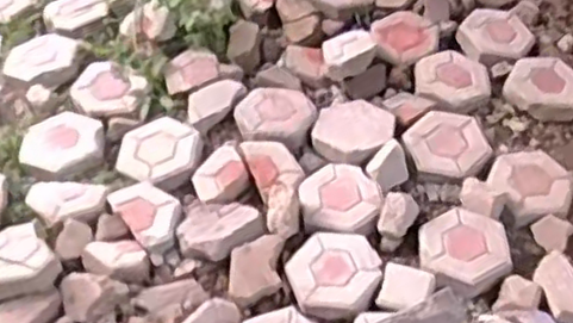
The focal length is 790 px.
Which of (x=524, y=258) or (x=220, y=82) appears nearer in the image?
(x=524, y=258)

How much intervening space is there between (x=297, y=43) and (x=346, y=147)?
0.47 metres

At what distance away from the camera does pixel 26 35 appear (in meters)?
2.40

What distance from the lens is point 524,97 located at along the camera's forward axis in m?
2.12

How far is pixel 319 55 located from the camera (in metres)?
2.18

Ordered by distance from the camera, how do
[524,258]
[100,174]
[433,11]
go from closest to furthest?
[524,258], [100,174], [433,11]

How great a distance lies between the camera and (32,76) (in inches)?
89.30

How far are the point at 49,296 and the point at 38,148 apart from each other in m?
0.47

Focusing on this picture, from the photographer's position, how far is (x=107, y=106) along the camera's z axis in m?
2.17

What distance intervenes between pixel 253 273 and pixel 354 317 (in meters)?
0.26

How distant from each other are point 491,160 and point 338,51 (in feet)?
1.73

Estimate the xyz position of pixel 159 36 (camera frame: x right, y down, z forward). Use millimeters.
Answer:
(-359, -353, 2275)

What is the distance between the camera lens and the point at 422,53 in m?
2.26

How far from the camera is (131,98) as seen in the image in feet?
7.15

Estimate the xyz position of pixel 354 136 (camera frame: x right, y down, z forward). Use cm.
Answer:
(17.3, -6.4, 200.6)

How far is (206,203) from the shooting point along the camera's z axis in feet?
6.30

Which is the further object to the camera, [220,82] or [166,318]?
[220,82]

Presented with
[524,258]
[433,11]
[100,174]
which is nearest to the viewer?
[524,258]

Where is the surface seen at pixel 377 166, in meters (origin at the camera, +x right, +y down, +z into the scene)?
(0.225, 0.012, 1.946)

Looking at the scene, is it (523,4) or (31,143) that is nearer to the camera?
(31,143)

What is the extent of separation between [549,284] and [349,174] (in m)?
0.54

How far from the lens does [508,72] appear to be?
7.078 ft

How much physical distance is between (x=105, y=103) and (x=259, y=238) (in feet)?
2.13
